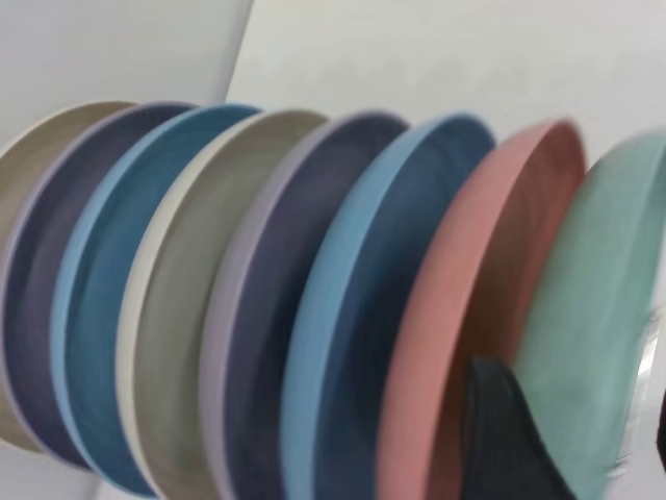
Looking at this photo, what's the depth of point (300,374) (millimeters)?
203
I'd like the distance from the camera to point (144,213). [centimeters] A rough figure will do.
26
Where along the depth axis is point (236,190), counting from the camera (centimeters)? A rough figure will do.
26
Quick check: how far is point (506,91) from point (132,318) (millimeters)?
279
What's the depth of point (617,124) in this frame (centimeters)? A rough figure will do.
37
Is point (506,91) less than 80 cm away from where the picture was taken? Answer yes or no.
yes
